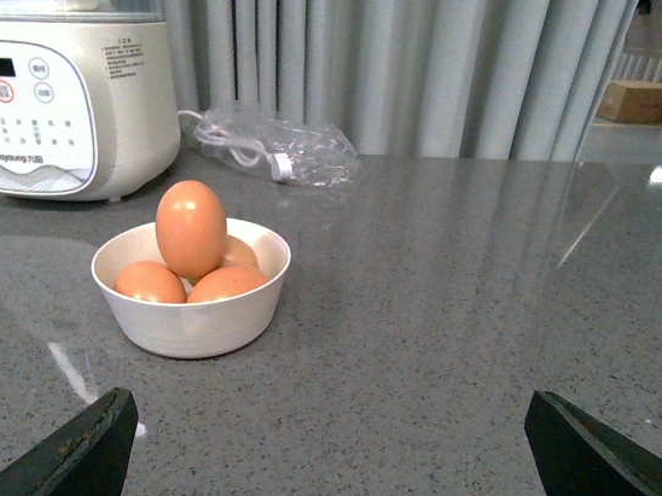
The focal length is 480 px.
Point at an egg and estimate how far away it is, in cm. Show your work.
Location: (190, 223)
Edges: (190, 180), (190, 279)
Size in the image = 279 − 180 = 99 px
Actual size ≈ 5.9 cm
Depth = focal length × actual size / size in the image = 480 × 5.9 / 99 = 28.6 cm
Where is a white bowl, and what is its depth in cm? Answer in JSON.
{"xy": [208, 328], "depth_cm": 26.1}
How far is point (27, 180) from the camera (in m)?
0.451
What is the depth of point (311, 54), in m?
0.632
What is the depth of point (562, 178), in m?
0.612
